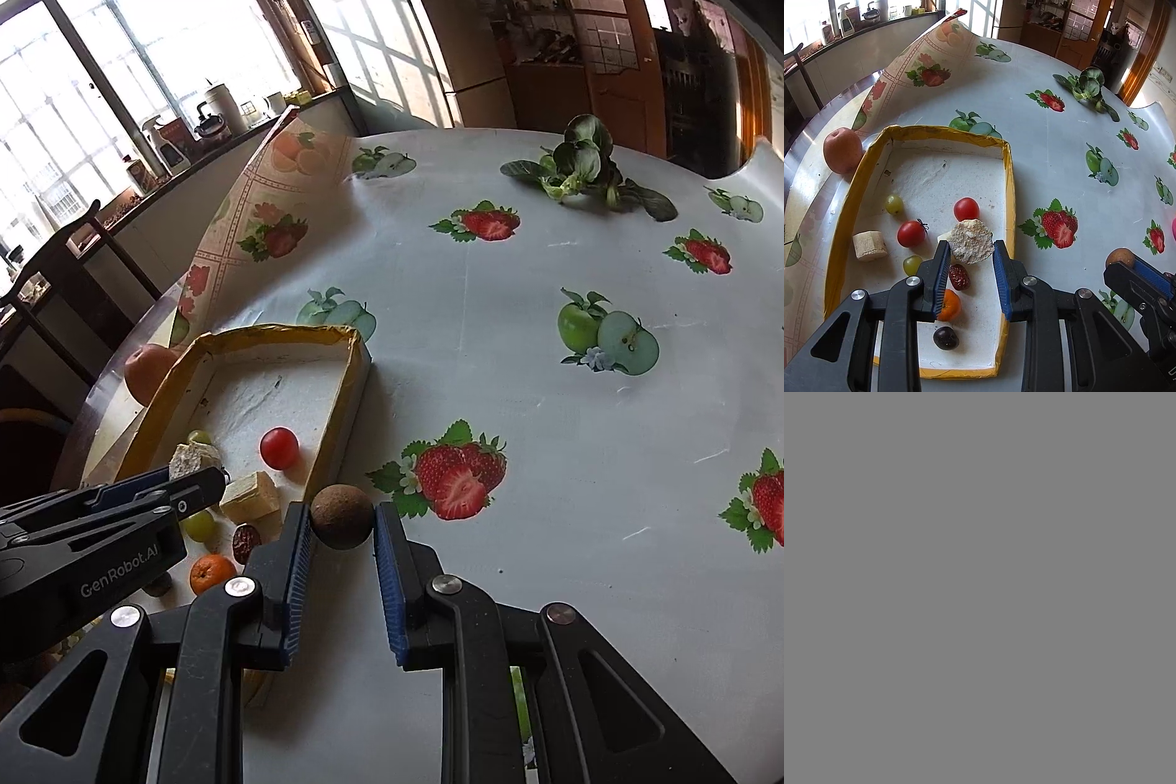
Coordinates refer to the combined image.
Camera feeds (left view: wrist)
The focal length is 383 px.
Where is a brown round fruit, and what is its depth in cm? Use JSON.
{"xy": [342, 515], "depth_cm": 11.6}
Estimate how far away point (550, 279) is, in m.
0.288
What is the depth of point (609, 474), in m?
0.200
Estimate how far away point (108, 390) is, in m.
0.581
